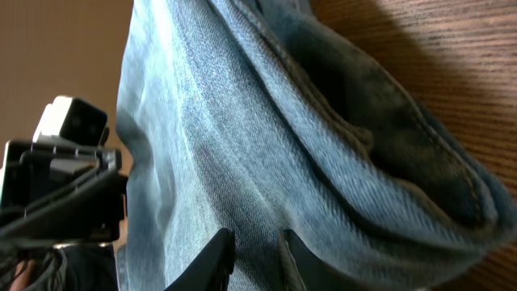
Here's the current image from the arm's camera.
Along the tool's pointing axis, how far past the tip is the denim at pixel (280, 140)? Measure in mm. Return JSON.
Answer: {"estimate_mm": 16}
